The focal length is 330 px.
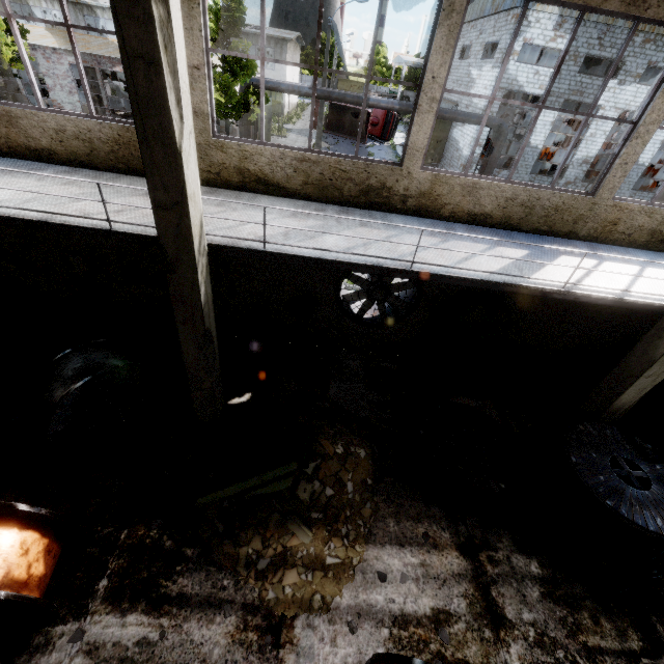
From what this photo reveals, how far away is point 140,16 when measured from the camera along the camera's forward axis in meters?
3.05

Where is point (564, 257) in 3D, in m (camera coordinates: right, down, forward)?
(4.60, -1.47, 6.56)

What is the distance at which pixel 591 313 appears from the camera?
344 inches

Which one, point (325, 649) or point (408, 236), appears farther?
point (408, 236)

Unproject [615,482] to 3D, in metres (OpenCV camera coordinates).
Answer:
(4.64, 2.47, 5.43)

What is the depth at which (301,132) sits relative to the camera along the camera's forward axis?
38000 millimetres

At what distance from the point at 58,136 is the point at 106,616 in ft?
27.0

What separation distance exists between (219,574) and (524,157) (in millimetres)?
32741

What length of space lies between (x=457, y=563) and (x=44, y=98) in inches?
1420

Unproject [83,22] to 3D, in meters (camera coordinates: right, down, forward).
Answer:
(-28.35, -35.33, 37.88)

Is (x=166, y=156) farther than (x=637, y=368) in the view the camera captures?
No

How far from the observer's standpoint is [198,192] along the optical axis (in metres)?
4.40

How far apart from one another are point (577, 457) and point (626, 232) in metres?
5.17

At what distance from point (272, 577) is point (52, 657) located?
9.42 feet

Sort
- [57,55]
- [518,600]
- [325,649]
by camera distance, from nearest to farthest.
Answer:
[325,649] < [518,600] < [57,55]

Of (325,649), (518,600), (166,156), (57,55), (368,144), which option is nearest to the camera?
(166,156)

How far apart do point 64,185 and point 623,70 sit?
34.1 m

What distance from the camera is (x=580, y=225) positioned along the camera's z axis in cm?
727

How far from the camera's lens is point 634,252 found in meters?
7.37

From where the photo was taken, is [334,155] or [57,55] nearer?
[334,155]

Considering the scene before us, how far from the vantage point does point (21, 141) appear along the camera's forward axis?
21.2ft

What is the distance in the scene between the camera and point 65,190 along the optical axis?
5824 mm

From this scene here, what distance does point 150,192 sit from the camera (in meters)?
4.04
